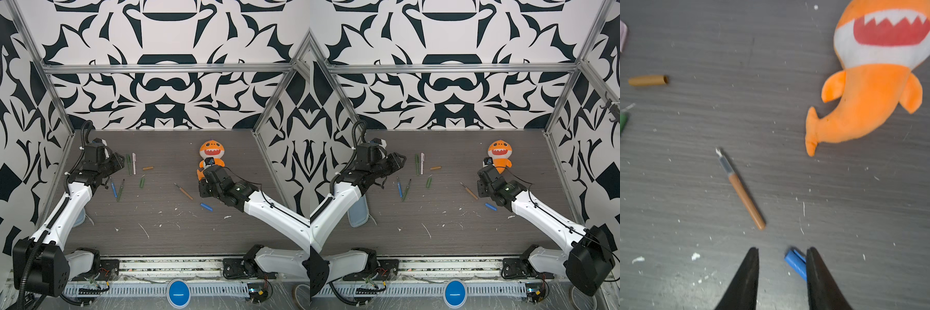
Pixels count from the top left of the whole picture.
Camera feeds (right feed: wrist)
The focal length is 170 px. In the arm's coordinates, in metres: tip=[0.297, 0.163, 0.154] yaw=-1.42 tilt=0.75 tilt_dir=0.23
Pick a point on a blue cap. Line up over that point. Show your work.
Blue cap: pixel (794, 261)
Spot straight below the gripper: (789, 228)
Offset right in the picture: about 0.006 m
Offset up in the picture: about -0.035 m
Picture right, in the arm's axes = (cos(yaw), sin(yaw)) = (cos(-1.42), sin(-1.42)) = (0.150, -0.989)
Picture up, in the arm's axes = (-sin(yaw), cos(yaw)) = (0.989, 0.150)
Move = offset right * picture right + offset up * picture up = 0.006 * (0.150, -0.989) + (-0.035) * (0.989, 0.150) = (-0.034, -0.011) m
New position = tip + move = (0.297, 0.163) + (-0.034, -0.011) = (0.263, 0.152) m
Length of the move = sqrt((-0.034)^2 + (-0.011)^2) = 0.036 m
Already lined up (within 0.02 m)? 0.036 >= 0.02, so no
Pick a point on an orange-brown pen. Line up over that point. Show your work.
Orange-brown pen: pixel (742, 191)
Spot straight below the gripper: (789, 228)
Offset right in the picture: about -0.063 m
Offset up in the picture: about 0.044 m
Picture right, in the arm's axes = (cos(yaw), sin(yaw)) = (cos(-1.42), sin(-1.42)) = (0.150, -0.989)
Picture up, in the arm's axes = (-sin(yaw), cos(yaw)) = (0.989, 0.150)
Move = offset right * picture right + offset up * picture up = -0.063 * (0.150, -0.989) + 0.044 * (0.989, 0.150) = (0.034, 0.069) m
New position = tip + move = (0.297, 0.163) + (0.034, 0.069) = (0.331, 0.232) m
Length of the move = sqrt(0.034^2 + 0.069^2) = 0.077 m
Already lined up (within 0.02 m)? 0.077 >= 0.02, so no
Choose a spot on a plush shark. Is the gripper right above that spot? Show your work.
Plush shark: pixel (876, 80)
Spot straight below the gripper: (789, 228)
Offset right in the picture: about 0.108 m
Offset up in the picture: about 0.159 m
Picture right, in the arm's axes = (cos(yaw), sin(yaw)) = (cos(-1.42), sin(-1.42)) = (0.150, -0.989)
Picture up, in the arm's axes = (-sin(yaw), cos(yaw)) = (0.989, 0.150)
Move = offset right * picture right + offset up * picture up = 0.108 * (0.150, -0.989) + 0.159 * (0.989, 0.150) = (0.173, -0.083) m
New position = tip + move = (0.297, 0.163) + (0.173, -0.083) = (0.470, 0.080) m
Length of the move = sqrt(0.173^2 + (-0.083)^2) = 0.192 m
Lined up (within 0.02 m)? 0.192 >= 0.02, so no
